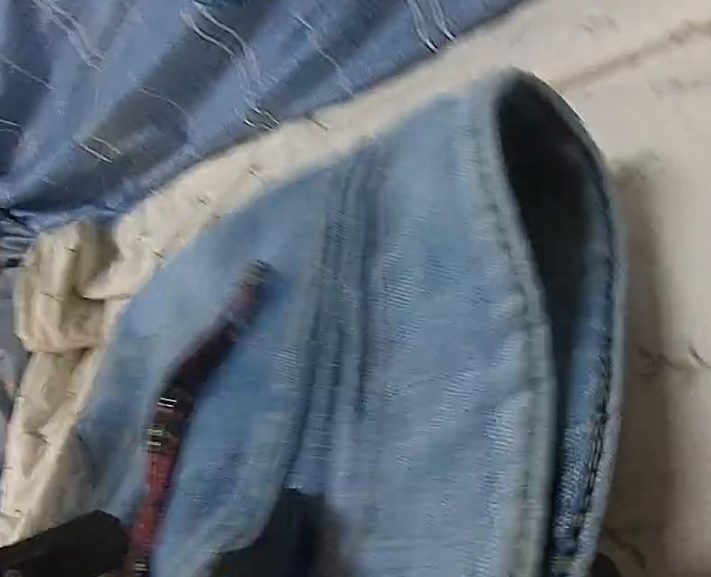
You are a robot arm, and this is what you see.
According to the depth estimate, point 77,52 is 497 millimeters from the camera.
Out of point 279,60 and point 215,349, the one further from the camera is point 279,60.
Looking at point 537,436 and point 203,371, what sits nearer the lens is point 537,436.
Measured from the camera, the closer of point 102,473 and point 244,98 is point 102,473.
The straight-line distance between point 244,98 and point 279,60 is 49 millimeters.
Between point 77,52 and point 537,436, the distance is 589 millimeters.
